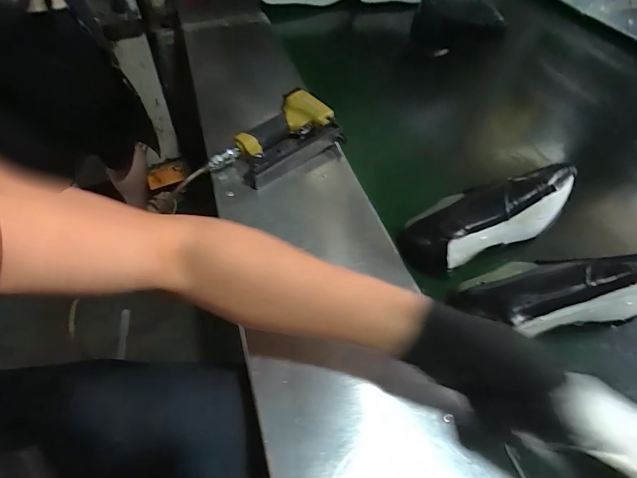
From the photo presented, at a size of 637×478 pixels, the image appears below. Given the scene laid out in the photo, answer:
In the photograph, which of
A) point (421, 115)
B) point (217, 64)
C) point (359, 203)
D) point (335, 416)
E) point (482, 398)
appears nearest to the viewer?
point (482, 398)

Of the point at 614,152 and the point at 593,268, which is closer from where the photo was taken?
the point at 593,268

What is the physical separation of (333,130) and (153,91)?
0.901 metres

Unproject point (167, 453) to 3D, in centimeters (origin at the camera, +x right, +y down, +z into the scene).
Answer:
(-18.0, 25.5, 41.5)

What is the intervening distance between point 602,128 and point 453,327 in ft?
6.192

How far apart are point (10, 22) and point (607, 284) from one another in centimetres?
107.0

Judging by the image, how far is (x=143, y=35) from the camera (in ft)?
3.561

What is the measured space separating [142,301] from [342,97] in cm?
89.8

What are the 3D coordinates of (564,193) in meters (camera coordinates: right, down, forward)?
(0.336, -0.064, 0.540)

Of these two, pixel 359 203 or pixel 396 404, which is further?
pixel 359 203

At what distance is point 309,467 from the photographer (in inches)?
13.48

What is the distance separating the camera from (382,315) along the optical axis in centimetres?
30.3

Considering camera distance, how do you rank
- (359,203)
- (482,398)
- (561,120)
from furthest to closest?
(561,120) → (359,203) → (482,398)

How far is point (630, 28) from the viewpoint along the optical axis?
3.797 feet

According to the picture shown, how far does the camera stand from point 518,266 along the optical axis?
0.472 meters

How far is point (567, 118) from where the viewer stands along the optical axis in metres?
1.745

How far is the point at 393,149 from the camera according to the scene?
1.497 meters

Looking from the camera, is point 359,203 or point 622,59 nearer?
point 359,203

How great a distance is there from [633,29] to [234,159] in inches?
50.68

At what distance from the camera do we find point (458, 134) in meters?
1.478

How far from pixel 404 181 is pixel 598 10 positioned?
0.786m

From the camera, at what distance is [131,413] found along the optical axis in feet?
1.363

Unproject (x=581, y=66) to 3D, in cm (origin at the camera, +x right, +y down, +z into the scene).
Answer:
(103.5, -68.7, 156.7)
